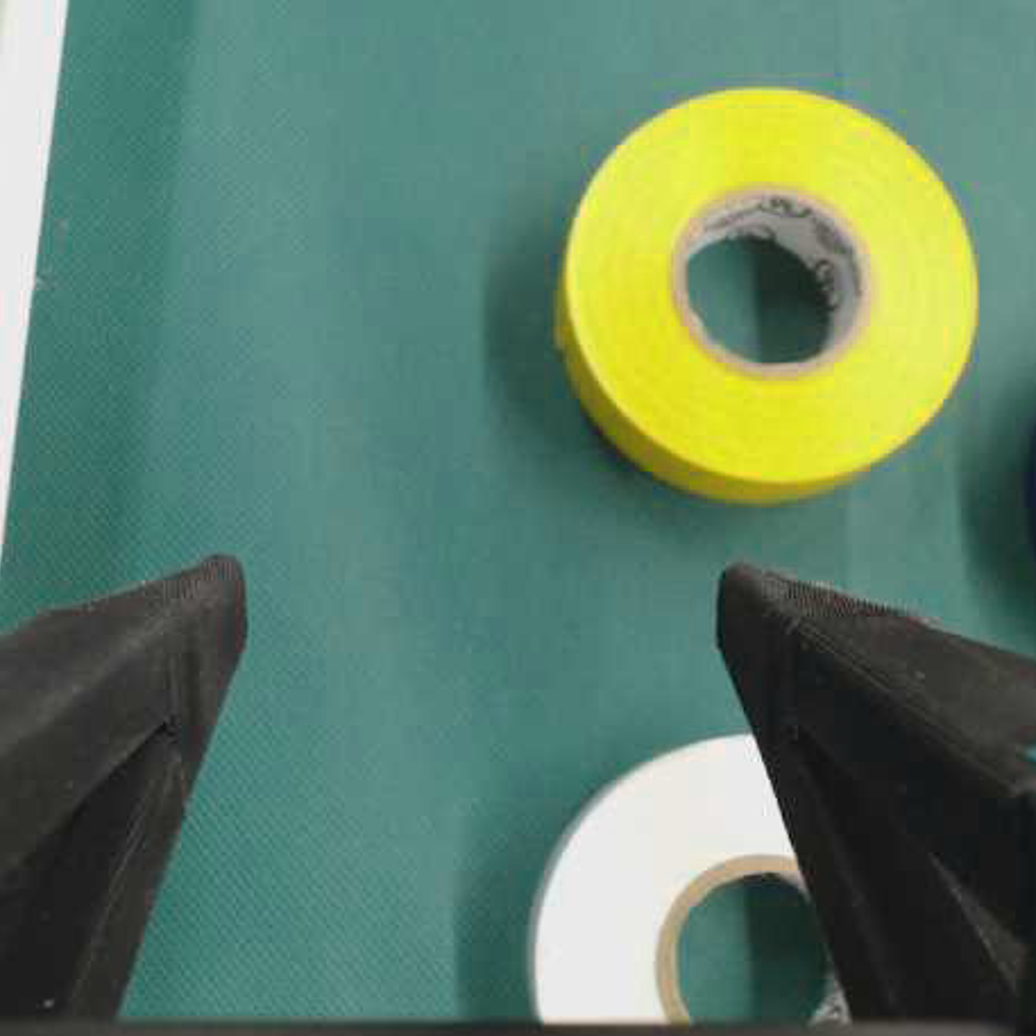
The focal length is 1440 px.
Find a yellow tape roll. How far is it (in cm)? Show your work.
Location: (792, 168)
Edges: (614, 442), (909, 147)
Apparent size = √((909 − 614)² + (442 − 147)²) = 417 px
True size ≈ 7.7 cm
Depth = focal length × true size ÷ apparent size = 1440 × 7.7 ÷ 417 = 26.6 cm
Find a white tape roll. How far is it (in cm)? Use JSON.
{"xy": [690, 821], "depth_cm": 23.9}
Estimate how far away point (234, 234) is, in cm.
27.3
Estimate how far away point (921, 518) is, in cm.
26.9
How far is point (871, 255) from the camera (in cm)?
25.9
